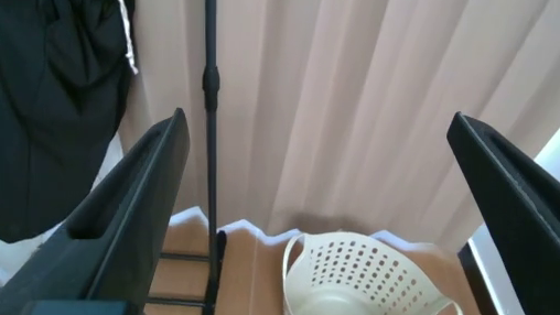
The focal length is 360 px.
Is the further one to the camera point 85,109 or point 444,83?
point 444,83

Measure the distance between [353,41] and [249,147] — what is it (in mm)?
486

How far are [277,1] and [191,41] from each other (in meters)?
0.24

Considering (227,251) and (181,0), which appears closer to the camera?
(181,0)

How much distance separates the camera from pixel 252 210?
4.765 feet

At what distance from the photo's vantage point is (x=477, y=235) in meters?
1.50

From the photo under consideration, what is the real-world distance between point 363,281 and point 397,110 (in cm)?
64.2

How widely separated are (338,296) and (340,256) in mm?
199

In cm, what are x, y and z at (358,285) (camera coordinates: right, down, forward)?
(29.2, 47.6, 131.9)

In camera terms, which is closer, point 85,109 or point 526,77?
point 85,109

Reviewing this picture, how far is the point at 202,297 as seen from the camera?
1.23m

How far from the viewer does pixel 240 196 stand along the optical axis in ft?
4.55

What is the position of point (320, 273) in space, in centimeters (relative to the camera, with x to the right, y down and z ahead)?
(14.5, 41.8, 128.4)

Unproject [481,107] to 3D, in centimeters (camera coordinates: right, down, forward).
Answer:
(62.2, -15.5, 105.9)

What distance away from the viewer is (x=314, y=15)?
0.87 m

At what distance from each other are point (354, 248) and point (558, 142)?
2.488 ft

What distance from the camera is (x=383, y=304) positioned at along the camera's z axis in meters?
1.27

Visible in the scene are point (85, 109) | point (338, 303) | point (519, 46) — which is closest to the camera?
point (85, 109)

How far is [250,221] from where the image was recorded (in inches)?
59.00

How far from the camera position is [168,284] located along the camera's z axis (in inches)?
48.86

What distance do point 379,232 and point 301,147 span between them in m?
0.62

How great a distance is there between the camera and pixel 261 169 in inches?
49.98

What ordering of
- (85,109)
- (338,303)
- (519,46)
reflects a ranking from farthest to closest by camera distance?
(338,303) → (519,46) → (85,109)
